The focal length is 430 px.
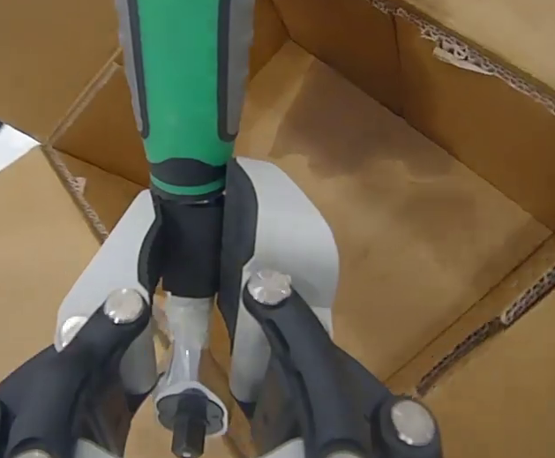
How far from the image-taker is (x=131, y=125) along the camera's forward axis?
368 mm

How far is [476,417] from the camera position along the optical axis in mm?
215

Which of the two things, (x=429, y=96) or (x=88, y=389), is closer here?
(x=88, y=389)

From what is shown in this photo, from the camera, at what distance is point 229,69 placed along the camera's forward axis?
3.78 inches

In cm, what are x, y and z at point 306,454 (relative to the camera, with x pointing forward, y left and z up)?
(6.7, -0.3, -3.3)

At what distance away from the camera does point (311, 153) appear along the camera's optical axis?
0.41 metres

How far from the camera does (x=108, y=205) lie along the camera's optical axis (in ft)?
1.06

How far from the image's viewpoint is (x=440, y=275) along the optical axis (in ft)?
1.19

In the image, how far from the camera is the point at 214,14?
8.6 centimetres

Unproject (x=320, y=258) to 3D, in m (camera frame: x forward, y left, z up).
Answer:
(0.098, -0.008, -0.008)

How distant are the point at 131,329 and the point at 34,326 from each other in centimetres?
22.1

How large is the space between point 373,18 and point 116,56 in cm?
19.3

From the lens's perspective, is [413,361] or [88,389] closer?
[88,389]

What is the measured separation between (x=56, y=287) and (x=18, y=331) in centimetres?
3.5

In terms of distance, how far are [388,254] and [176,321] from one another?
0.27m

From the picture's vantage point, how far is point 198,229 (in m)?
0.12

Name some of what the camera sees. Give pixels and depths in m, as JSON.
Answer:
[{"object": "box", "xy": [453, 200], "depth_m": 0.368}]

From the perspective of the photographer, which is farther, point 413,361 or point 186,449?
point 413,361
